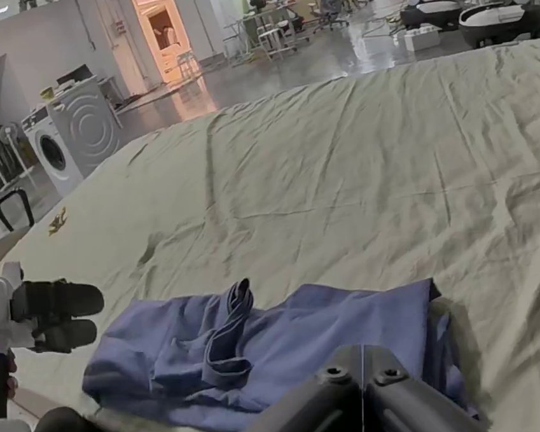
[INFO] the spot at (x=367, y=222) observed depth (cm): 47.2
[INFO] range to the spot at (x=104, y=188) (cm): 112.0
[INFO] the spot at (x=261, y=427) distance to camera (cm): 7.2
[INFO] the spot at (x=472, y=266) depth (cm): 34.0
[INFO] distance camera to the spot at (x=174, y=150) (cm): 112.2
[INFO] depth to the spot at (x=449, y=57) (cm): 96.4
